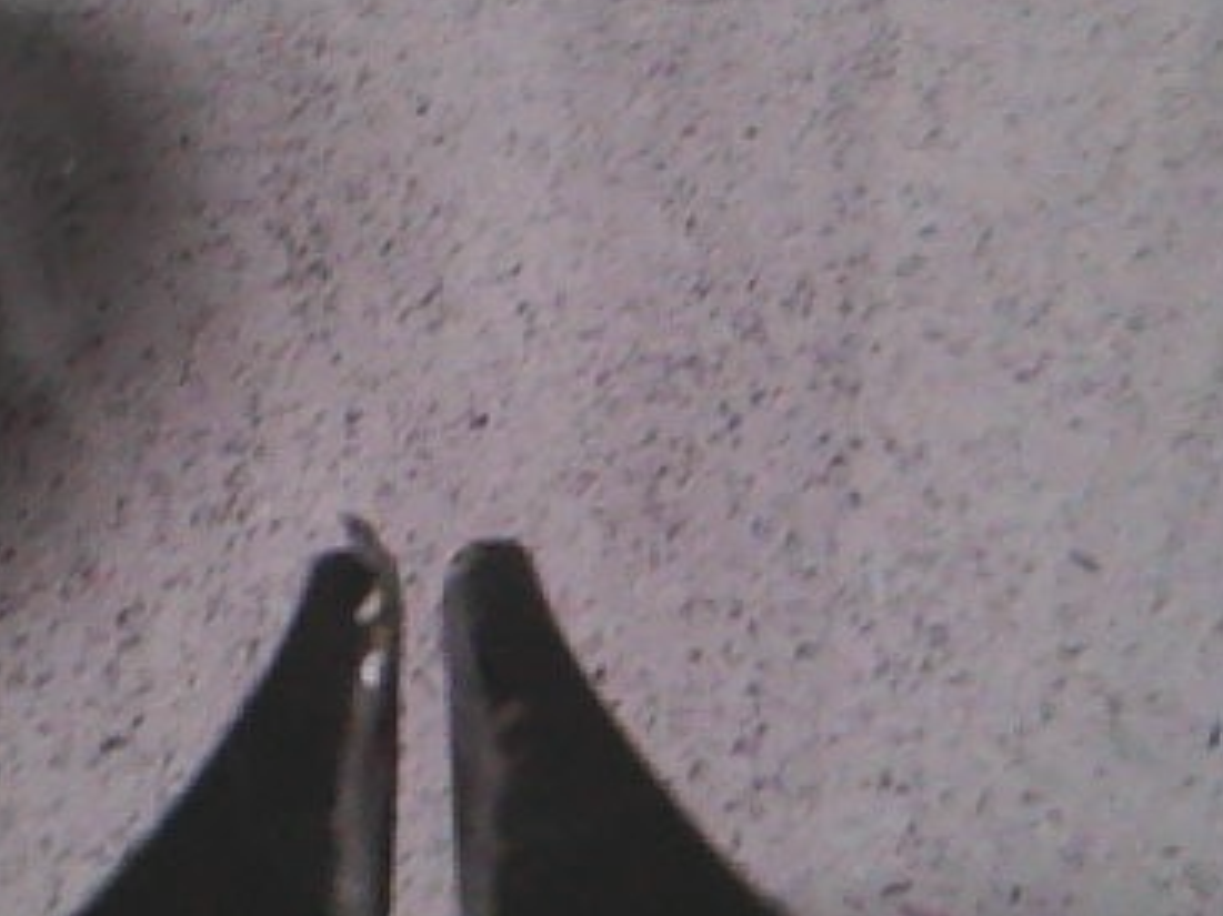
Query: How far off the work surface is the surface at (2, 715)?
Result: around 0 millimeters
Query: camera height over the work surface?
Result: around 197 millimeters
